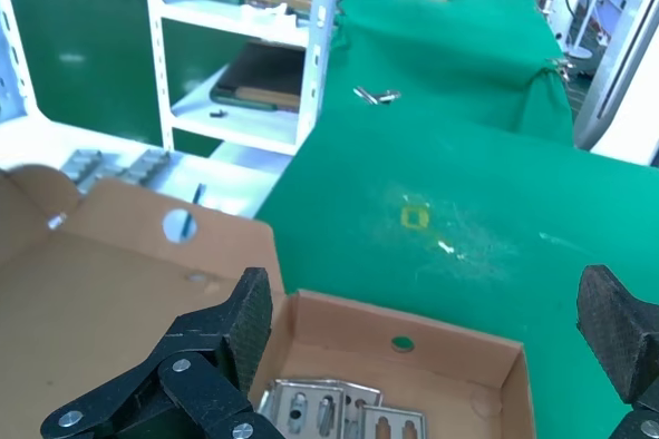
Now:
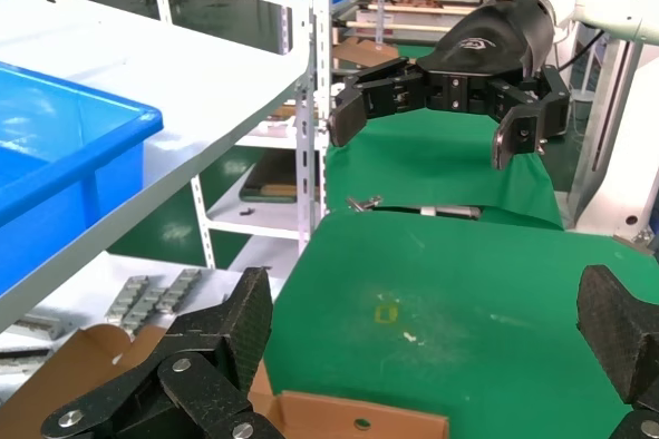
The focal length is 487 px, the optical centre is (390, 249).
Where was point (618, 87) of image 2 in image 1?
[643, 25]
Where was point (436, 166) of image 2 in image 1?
[447, 81]
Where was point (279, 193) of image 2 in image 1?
[256, 98]
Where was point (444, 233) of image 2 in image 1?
[476, 139]
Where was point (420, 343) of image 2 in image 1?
[460, 256]
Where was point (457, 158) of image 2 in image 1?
[472, 75]
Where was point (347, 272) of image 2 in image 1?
[364, 166]
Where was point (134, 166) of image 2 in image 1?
out of view
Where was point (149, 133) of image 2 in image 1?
out of view
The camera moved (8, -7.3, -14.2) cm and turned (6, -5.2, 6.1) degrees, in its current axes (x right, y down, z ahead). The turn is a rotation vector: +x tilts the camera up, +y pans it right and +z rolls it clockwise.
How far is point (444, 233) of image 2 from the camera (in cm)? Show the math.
Same point in image 1: (476, 139)
Lens distortion: small
Corrected for the turn = (476, 139) rotated by (-6, 5.2, -6.1) degrees = (511, 179)
Disparity in x = 511 - 444 = 67 px
Pixels from centre = 511 - 390 = 121 px
Depth = (focal length · move right - pixels from centre · move ahead) / disparity = (487 · 8 - 121 · (-14.2)) / 67 = (3896 - (-1718.2)) / 67 = 5614.2 / 67 = 83.8 cm
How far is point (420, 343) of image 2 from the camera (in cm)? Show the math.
Same point in image 1: (460, 256)
Lens distortion: small
Corrected for the turn = (460, 256) rotated by (-6, 5.2, -6.1) degrees = (509, 298)
Disparity in x = 509 - 420 = 89 px
Pixels from centre = 509 - 390 = 119 px
Depth = (focal length · move right - pixels from centre · move ahead) / disparity = (487 · 8 - 119 · (-14.2)) / 89 = (3896 - (-1689.8)) / 89 = 5585.8 / 89 = 62.8 cm
